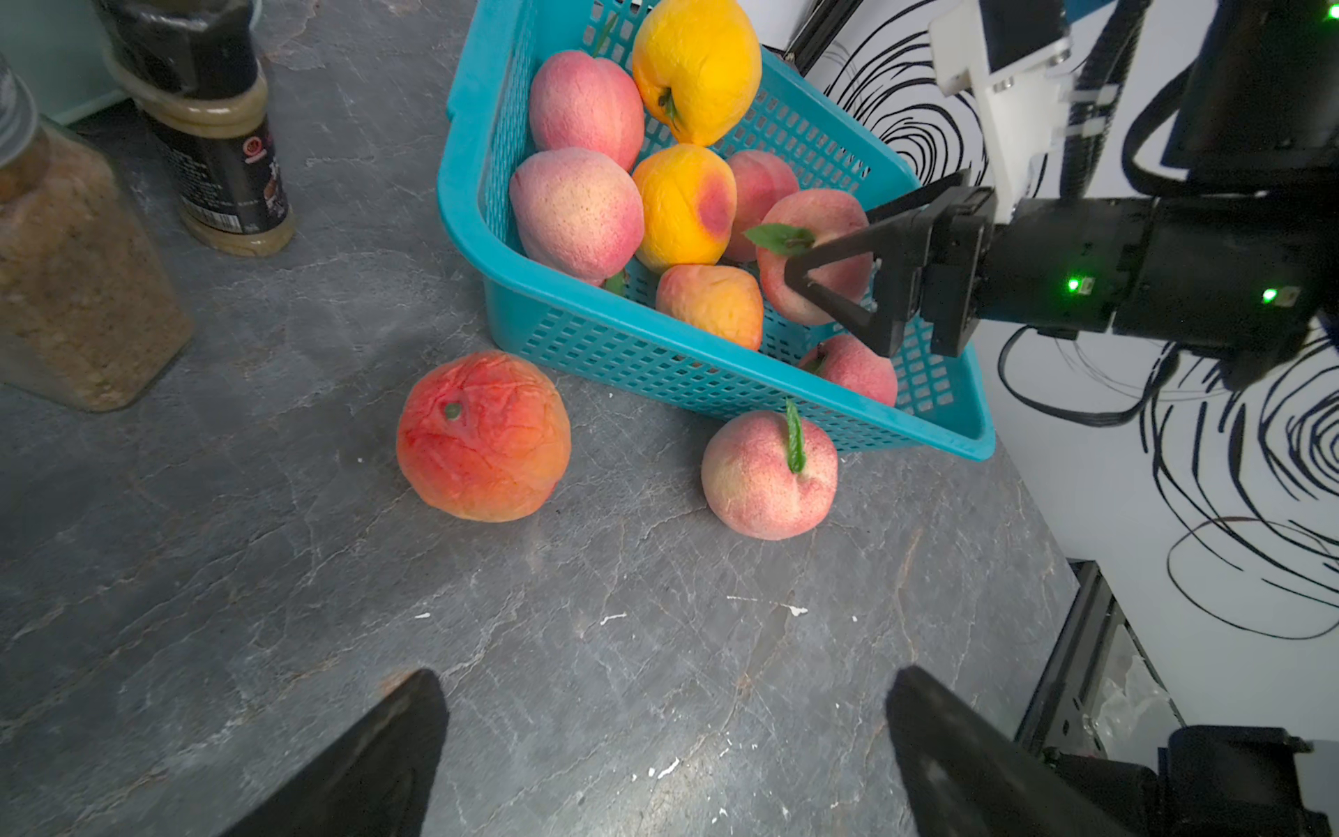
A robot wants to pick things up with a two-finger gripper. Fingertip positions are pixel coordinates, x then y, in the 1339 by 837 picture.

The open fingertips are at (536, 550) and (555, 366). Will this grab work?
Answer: No

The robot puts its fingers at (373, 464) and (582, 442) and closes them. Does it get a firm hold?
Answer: Yes

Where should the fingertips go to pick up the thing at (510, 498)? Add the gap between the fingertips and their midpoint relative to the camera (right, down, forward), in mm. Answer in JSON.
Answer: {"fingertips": [[379, 438], [577, 441]], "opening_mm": 83, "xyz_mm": [-78, 7, 207]}

